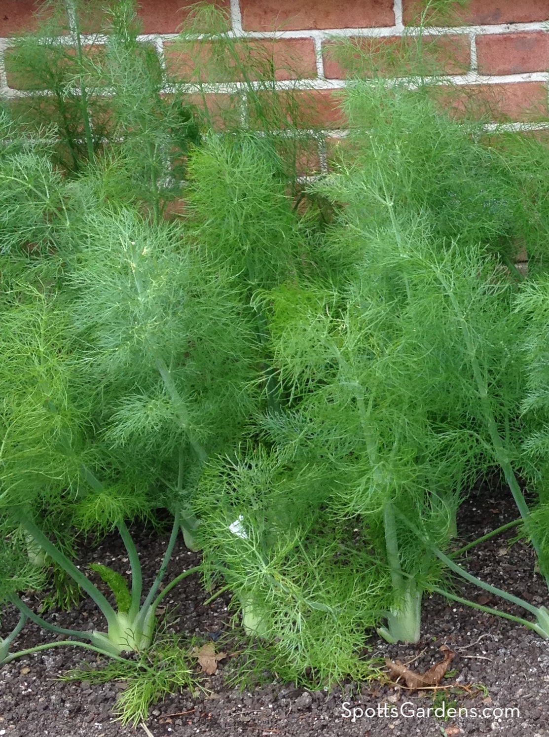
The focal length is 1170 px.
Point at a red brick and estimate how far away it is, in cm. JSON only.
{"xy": [248, 56], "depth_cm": 147.9}
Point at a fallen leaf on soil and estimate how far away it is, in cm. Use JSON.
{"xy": [421, 677], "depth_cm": 126.1}
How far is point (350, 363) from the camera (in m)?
1.187
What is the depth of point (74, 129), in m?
1.545
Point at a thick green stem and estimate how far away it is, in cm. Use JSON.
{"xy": [489, 415], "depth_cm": 124.3}
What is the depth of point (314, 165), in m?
1.538
